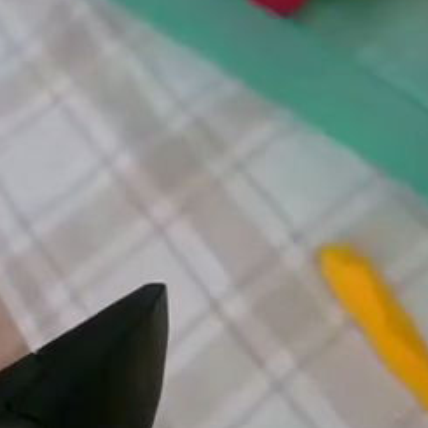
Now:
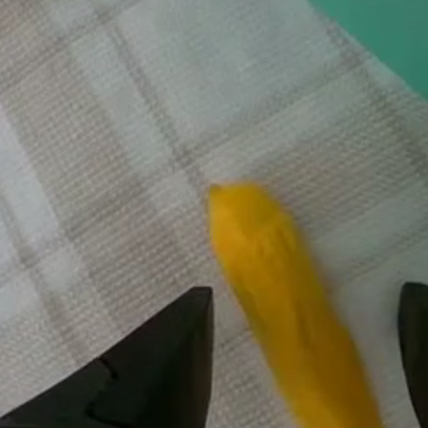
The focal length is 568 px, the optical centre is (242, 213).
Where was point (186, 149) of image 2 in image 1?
[299, 232]
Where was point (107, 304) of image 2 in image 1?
[267, 325]
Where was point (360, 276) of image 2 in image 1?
[407, 289]
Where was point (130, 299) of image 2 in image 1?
[280, 319]
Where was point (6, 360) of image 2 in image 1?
[213, 365]
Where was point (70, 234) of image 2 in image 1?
[238, 288]
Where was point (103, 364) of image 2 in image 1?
on the gripper
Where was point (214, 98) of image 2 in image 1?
[308, 204]
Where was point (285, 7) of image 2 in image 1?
[339, 152]
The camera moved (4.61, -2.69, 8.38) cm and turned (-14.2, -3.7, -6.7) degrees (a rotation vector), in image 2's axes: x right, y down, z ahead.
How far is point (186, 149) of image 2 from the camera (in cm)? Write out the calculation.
Match in image 1: (299, 232)
Lens distortion: small
With the camera's turn undone = (299, 232) rotated by (14.2, 3.7, 6.7) degrees = (344, 98)
Shift in x = 344 - 186 = 158 px
Pixels from centre = 344 - 242 = 102 px
Depth = (focal length × move right - pixels from centre × move ahead) / shift = (568 × 4.61 - 102 × 8.38) / 158 = (2618.48 - 854.76) / 158 = 1763.72 / 158 = 11.2 cm
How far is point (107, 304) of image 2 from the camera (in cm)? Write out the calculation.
Match in image 1: (267, 325)
Lens distortion: small
With the camera's turn undone = (267, 325) rotated by (14.2, 3.7, 6.7) degrees = (298, 187)
Shift in x = 298 - 107 = 191 px
Pixels from centre = 298 - 242 = 56 px
Depth = (focal length × move right - pixels from centre × move ahead) / shift = (568 × 4.61 - 56 × 8.38) / 191 = (2618.48 - 469.28) / 191 = 2149.2 / 191 = 11.3 cm
